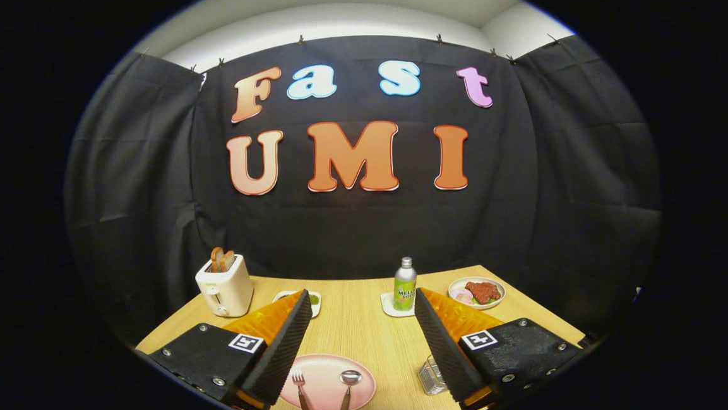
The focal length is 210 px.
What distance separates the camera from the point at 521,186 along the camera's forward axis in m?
0.778

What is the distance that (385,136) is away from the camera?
742 mm

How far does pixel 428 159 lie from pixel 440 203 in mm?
202

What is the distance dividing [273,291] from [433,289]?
1.777 ft

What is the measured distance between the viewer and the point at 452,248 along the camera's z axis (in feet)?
2.656

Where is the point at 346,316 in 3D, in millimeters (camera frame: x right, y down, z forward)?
(-48, 350, 491)

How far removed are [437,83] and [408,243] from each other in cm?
80.4

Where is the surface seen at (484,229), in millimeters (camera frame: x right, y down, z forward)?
(537, 124, 805)

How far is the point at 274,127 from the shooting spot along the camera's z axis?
0.742 meters

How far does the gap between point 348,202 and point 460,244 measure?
1.689ft

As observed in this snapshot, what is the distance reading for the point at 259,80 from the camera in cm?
71.7

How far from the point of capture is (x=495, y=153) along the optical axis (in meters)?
0.755

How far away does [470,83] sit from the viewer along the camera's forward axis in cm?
71.4

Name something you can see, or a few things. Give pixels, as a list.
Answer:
- fork [299, 394]
- wire cutlery holder [430, 375]
- pink plate [326, 381]

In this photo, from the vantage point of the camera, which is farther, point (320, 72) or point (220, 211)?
point (220, 211)

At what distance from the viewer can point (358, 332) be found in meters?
0.419

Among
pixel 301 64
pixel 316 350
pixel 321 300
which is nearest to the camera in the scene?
pixel 316 350

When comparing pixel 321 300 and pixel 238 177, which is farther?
pixel 238 177
